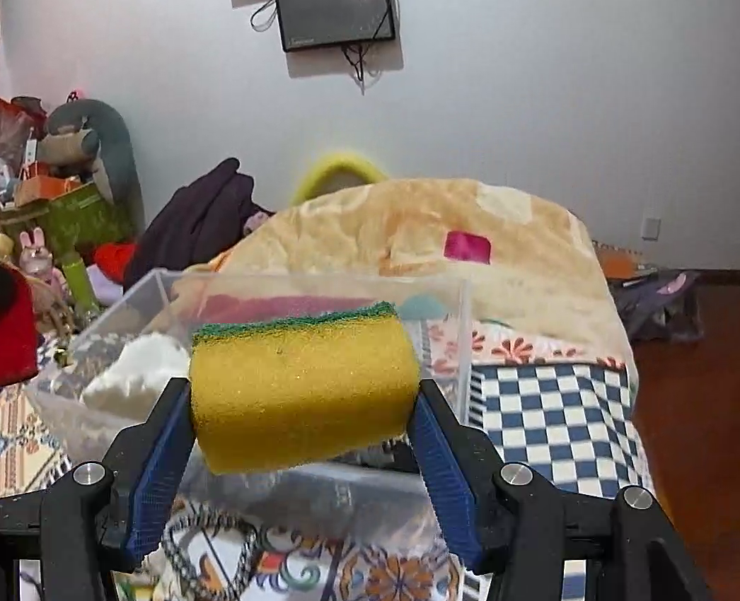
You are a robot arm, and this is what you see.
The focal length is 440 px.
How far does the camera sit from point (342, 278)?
about 307 millimeters
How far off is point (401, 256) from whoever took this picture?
about 755 millimeters
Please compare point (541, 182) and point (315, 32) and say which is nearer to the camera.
point (315, 32)
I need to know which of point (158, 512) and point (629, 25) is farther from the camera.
point (629, 25)
